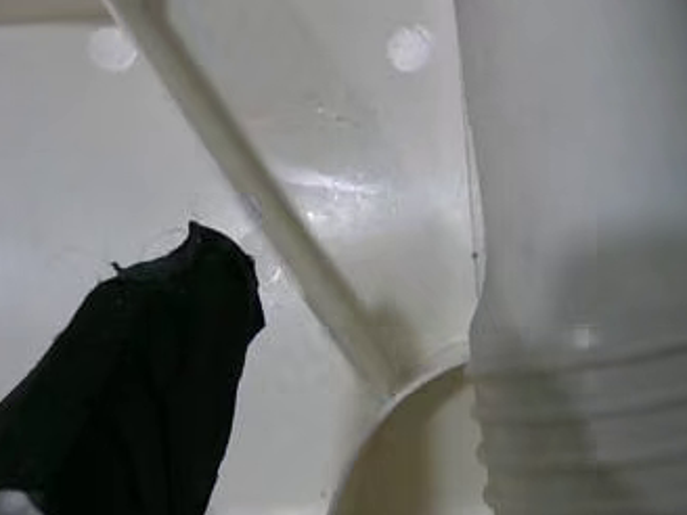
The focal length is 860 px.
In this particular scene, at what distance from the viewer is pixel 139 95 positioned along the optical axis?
0.175 metres

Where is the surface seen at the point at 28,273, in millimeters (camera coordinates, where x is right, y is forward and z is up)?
(-62, 182, -2)

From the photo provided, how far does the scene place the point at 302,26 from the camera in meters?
0.177

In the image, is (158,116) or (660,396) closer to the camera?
(660,396)

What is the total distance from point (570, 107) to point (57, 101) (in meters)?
0.114

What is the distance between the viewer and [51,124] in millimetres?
181

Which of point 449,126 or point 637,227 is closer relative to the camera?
point 637,227

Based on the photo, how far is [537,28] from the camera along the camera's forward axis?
0.367 ft

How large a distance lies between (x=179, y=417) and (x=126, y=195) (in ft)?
0.325

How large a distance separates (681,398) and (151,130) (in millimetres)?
117

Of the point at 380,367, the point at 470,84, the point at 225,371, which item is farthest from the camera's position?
the point at 380,367

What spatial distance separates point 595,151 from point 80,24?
12.0 centimetres

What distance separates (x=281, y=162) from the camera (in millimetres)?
178

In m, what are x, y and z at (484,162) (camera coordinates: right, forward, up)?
(0.020, 0.120, 0.014)

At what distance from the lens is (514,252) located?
0.112m

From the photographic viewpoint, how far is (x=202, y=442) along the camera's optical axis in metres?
0.089

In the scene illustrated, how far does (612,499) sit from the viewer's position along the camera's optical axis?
0.324ft

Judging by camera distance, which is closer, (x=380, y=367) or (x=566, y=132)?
(x=566, y=132)

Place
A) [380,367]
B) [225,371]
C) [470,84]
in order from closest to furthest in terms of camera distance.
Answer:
[225,371] < [470,84] < [380,367]

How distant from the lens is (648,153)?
0.339ft

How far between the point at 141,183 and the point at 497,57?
0.084m

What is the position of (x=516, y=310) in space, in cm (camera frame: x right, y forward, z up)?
(2.2, 11.0, -0.7)
